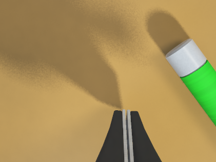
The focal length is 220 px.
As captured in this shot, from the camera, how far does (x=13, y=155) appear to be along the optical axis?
6.81 inches

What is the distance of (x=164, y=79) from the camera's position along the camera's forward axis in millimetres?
124

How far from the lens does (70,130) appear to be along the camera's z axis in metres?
0.151

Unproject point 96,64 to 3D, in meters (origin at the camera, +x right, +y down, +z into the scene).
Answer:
(-0.007, -0.010, 0.134)

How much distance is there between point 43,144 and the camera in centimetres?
16.1

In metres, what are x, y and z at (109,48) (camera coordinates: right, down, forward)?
(0.001, -0.019, 0.129)

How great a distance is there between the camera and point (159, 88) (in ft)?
0.414

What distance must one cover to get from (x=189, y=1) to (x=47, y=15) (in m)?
0.080

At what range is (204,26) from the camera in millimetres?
112

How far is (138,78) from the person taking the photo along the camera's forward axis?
0.421ft

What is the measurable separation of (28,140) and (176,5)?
13.4 cm

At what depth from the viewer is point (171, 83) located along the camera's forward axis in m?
0.124

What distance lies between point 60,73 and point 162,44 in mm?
64

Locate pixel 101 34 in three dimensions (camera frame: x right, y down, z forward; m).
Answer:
(-0.004, -0.026, 0.128)

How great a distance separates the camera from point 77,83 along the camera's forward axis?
0.141m
